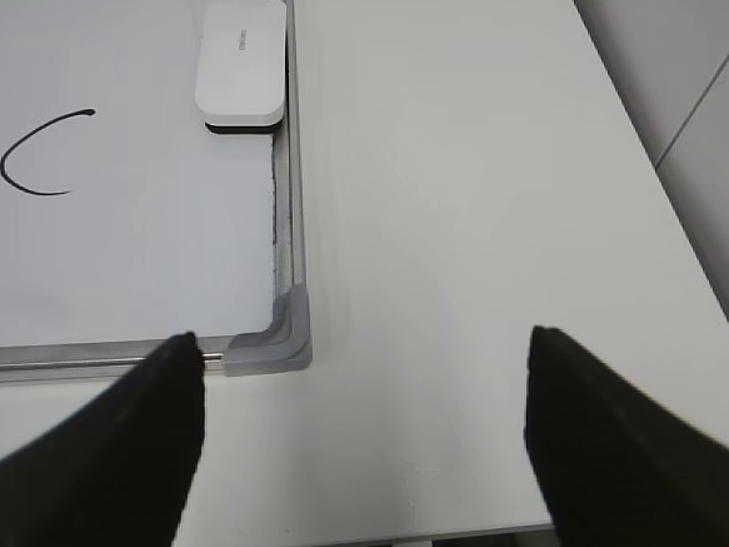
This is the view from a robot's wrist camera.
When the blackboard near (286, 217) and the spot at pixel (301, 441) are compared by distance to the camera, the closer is the spot at pixel (301, 441).
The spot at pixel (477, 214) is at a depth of 42.6 centimeters.
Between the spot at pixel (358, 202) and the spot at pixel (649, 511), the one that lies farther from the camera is the spot at pixel (358, 202).
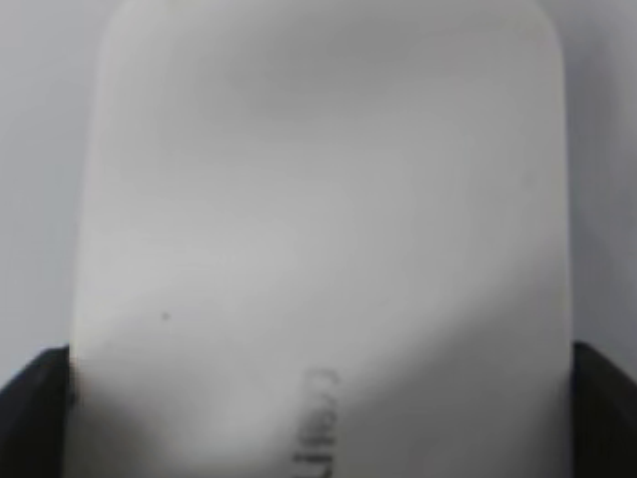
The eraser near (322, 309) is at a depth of 10.8 centimeters.
